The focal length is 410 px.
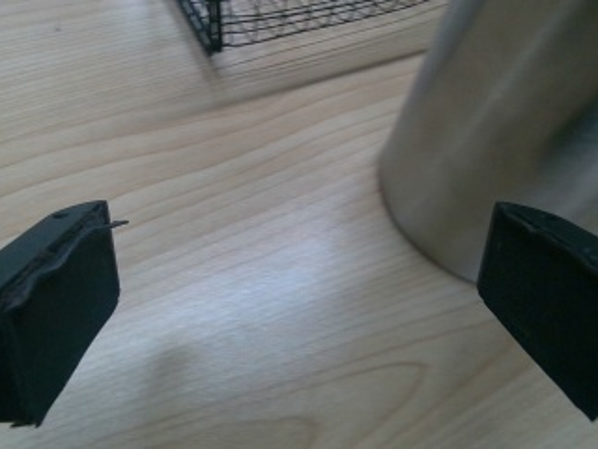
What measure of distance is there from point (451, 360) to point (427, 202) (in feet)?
0.174

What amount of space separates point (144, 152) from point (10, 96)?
2.82 inches

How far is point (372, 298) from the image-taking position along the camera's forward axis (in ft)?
0.481

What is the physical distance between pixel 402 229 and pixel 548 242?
8.1cm

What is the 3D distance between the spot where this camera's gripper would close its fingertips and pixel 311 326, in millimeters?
43

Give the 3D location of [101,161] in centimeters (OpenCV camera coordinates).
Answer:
(-8.2, -2.6, 16.3)

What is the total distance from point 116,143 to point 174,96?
1.39 inches

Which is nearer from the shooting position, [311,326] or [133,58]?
[311,326]

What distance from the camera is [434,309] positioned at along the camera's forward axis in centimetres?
14.7

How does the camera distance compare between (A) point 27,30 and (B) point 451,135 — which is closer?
(B) point 451,135

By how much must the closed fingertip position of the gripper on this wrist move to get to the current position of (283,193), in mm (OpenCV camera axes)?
(-9, -14, 52)

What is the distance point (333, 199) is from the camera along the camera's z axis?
0.542ft

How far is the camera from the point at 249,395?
0.126 meters

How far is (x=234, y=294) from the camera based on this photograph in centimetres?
14.2

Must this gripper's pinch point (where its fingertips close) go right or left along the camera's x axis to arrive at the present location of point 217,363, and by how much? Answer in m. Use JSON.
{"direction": "left", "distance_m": 0.029}

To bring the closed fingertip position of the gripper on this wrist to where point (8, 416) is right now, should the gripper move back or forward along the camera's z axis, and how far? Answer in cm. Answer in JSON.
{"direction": "back", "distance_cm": 5.1}

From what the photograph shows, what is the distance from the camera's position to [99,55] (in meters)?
0.192

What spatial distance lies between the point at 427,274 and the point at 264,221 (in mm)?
64

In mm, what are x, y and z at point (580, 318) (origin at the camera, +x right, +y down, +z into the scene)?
(48, 16, 72)

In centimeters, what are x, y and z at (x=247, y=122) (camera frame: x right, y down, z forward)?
(-2.3, -4.5, 18.0)

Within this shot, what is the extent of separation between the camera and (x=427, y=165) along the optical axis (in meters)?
0.134

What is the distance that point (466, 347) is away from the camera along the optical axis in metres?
0.141

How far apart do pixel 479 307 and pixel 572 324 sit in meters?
0.078

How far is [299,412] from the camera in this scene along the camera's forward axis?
0.126 metres
